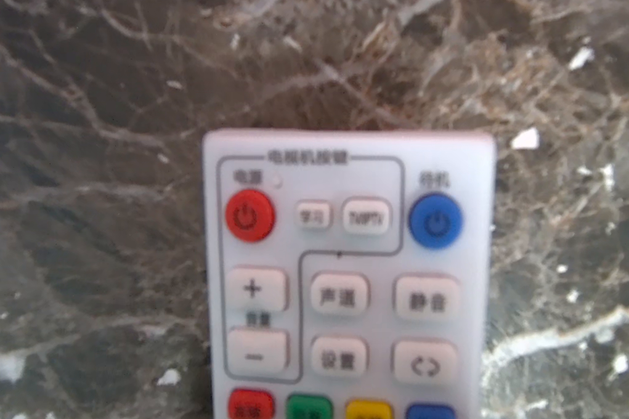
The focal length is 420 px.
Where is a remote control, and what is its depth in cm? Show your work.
Location: (347, 304)
Edges: (212, 362), (480, 362)
Apparent span = 480 - 212 = 268 px
Physical span ≈ 4.7 cm
Depth = focal length · physical span / apparent span = 420 · 4.7 / 268 = 7.4 cm
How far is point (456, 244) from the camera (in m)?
0.068
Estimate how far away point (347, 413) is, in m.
0.073
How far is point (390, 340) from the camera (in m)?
0.071
